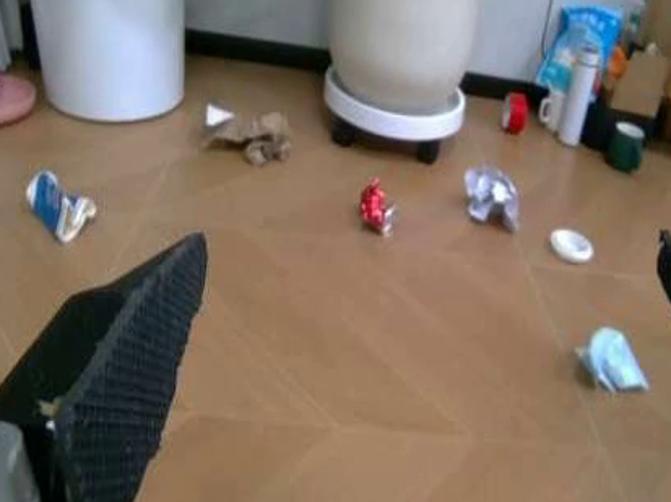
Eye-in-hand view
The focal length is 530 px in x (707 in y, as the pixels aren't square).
Are the camera and the spot at pixel (x=296, y=480) separated by more than 28 centimetres?
Yes.
Which is nearer in depth, the spot at pixel (x=418, y=423) or the spot at pixel (x=666, y=147)?
The spot at pixel (x=418, y=423).
Between the spot at pixel (x=405, y=117) and the spot at pixel (x=78, y=343), which is nearer the lens?
The spot at pixel (x=78, y=343).
Which is the far one, the spot at pixel (x=134, y=226) or the spot at pixel (x=584, y=481)?
The spot at pixel (x=134, y=226).
